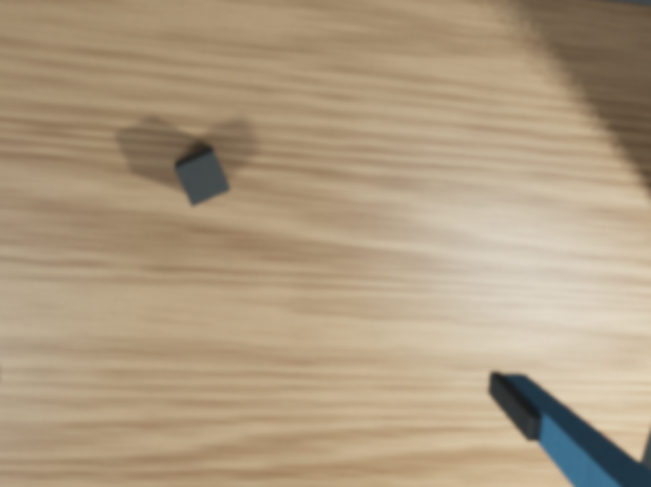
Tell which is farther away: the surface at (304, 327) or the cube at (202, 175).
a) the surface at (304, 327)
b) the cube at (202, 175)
a) the surface at (304, 327)

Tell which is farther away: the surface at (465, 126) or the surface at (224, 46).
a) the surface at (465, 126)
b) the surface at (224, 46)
a) the surface at (465, 126)

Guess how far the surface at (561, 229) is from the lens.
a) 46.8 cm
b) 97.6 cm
a) 46.8 cm

